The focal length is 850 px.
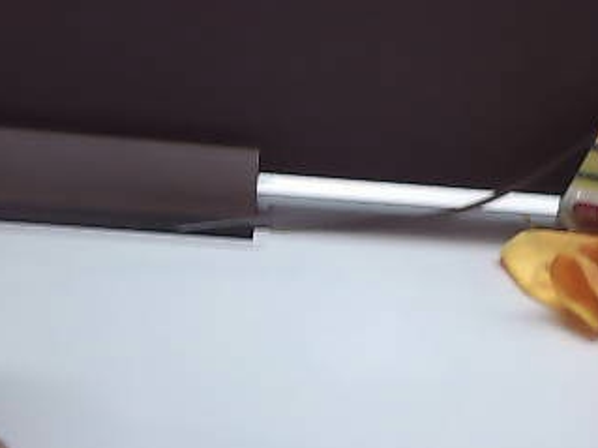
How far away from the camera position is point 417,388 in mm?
507

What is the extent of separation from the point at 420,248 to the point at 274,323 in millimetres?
210

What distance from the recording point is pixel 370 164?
2.755ft

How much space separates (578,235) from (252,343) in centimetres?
30.7

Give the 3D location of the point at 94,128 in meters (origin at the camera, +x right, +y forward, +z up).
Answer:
(-0.189, 0.822, 0.088)

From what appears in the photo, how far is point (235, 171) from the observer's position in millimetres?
792

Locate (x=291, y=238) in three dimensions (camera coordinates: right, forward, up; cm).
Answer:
(-0.6, 74.9, -1.3)

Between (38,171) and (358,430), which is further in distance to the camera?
(38,171)

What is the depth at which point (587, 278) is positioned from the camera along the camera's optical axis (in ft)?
2.03

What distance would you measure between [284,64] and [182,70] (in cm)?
9.3

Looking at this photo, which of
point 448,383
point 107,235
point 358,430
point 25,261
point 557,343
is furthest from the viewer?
point 107,235

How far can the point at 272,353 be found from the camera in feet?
1.78

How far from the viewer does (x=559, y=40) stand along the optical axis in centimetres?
80.4

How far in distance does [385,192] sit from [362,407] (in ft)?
1.28

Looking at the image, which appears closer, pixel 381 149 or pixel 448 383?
pixel 448 383

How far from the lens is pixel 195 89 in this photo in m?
0.81

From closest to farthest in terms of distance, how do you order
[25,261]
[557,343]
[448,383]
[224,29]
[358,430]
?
1. [358,430]
2. [448,383]
3. [557,343]
4. [25,261]
5. [224,29]

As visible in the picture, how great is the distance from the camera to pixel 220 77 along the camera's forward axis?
0.81 m

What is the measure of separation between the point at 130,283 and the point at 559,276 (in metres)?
0.32

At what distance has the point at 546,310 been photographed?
2.093ft

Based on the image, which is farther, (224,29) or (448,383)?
(224,29)

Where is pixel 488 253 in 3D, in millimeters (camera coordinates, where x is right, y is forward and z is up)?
(169, 750, -26)

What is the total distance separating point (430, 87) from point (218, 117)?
20.2cm
